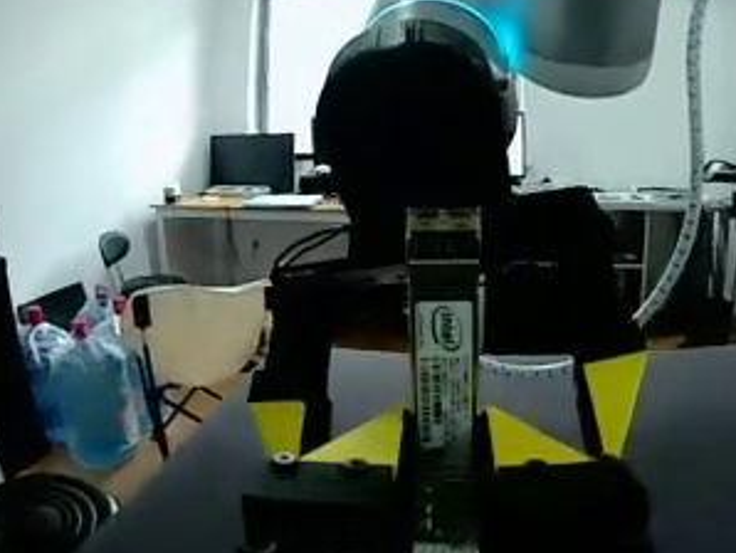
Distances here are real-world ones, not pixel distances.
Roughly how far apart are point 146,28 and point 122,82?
0.38m

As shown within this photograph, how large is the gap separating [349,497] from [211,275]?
10.840ft

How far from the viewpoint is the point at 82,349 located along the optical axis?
5.046ft

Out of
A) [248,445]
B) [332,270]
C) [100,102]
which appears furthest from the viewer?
[100,102]

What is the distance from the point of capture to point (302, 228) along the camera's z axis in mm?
3087

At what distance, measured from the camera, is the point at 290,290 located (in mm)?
204

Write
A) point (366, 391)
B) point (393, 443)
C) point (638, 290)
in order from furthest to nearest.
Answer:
point (638, 290)
point (366, 391)
point (393, 443)

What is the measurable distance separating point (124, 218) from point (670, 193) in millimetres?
2878

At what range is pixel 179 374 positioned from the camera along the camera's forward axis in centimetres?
143.5

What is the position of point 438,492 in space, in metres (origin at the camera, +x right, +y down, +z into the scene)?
(0.015, 0.051, 0.114)

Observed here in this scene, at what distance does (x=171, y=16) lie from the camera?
265.3cm

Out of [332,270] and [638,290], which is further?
[638,290]

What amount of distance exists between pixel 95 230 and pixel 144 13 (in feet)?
3.97

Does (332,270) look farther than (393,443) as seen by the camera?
Yes

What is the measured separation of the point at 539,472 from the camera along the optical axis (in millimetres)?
87

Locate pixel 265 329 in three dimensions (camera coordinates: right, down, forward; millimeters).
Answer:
(-306, 160, 1526)

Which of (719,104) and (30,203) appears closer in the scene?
(30,203)

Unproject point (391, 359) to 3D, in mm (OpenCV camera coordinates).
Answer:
(29, 106, 661)

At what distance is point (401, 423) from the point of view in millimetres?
109

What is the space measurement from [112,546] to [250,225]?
2916 mm

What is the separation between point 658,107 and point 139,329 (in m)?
2.82

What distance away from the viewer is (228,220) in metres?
3.13

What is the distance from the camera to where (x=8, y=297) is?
143.2 centimetres
